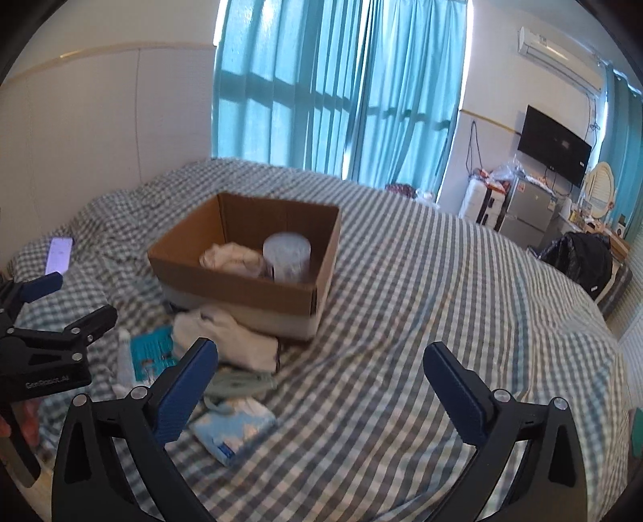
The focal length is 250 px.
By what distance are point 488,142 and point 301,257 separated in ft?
6.99

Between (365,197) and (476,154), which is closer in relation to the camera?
(365,197)

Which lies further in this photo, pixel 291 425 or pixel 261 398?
pixel 261 398

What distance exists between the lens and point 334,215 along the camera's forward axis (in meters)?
0.37

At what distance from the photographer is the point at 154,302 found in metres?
0.30

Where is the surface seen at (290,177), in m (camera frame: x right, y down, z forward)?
(-0.091, -0.271, 0.692)

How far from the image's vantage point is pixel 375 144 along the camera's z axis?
82.08 inches

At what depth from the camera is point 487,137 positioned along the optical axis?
1.49 m

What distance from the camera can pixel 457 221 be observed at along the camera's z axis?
0.55 m

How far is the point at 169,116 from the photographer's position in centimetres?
60.6

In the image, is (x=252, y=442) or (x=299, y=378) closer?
(x=252, y=442)

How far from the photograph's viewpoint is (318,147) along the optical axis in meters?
1.65

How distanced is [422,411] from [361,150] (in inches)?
92.03

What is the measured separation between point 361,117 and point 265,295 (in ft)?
7.42

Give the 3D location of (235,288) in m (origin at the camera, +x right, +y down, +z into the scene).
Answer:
(-0.089, 0.019, 0.245)

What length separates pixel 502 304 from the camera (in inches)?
13.53

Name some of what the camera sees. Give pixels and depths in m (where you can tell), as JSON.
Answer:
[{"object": "light blue tissue pack", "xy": [235, 428], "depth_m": 0.184}, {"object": "teal packet", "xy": [153, 351], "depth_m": 0.243}, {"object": "lit phone", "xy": [59, 253]}, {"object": "white cloth", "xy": [231, 257], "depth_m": 0.367}, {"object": "clear round tub", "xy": [286, 255]}, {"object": "open cardboard box", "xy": [241, 289], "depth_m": 0.244}]

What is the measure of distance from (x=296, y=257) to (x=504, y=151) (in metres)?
2.16
